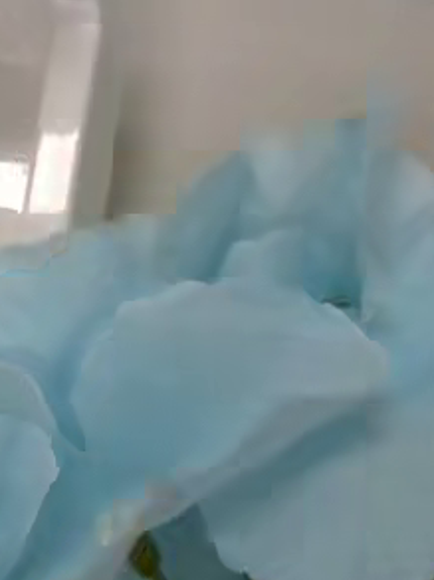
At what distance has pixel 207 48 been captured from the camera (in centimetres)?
24.9

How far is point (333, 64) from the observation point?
248 mm

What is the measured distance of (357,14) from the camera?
0.828 feet

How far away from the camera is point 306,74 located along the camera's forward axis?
0.247m

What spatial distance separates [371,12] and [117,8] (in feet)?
0.255

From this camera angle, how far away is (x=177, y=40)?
0.250 meters

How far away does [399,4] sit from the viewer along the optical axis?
253 mm

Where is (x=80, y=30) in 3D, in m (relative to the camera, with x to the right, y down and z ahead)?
(-0.034, -0.064, 0.205)

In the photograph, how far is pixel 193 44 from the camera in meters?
0.250

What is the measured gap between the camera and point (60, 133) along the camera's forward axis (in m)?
0.199

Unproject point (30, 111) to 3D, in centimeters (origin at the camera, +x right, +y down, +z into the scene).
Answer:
(-5.3, -5.0, 23.0)

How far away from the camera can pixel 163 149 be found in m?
0.241

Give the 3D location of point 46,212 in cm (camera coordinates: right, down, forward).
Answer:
(-4.2, -1.8, 19.4)
